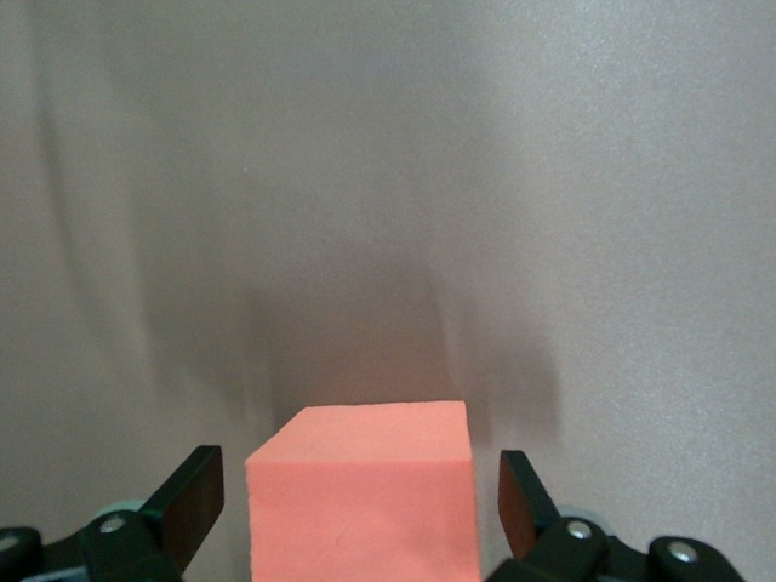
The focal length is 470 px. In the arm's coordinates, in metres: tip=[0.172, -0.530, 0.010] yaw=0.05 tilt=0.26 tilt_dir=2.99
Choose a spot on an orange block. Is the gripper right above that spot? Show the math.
Orange block: pixel (364, 509)
Where the gripper would land: (362, 473)
Error right in the picture ≈ 0.016 m
Error up in the picture ≈ 0.010 m (as if seen from straight overhead; perspective puts the point's pixel below the landing spot)
Picture right, in the arm's axes = (cos(yaw), sin(yaw)) = (cos(0.05), sin(0.05)) = (0.999, 0.050)
Picture up, in the arm's axes = (-sin(yaw), cos(yaw)) = (-0.050, 0.999)
Move = error right × picture right + error up × picture up = 0.016 × (0.999, 0.050) + 0.010 × (-0.050, 0.999) = (0.015, 0.011) m
Goal = tip + move = (0.172, -0.530) + (0.015, 0.011) = (0.187, -0.519) m
Distance to move = √(0.015² + 0.011²) = 0.019 m
Lined up (within 0.02 m)? 0.019 < 0.02, so yes
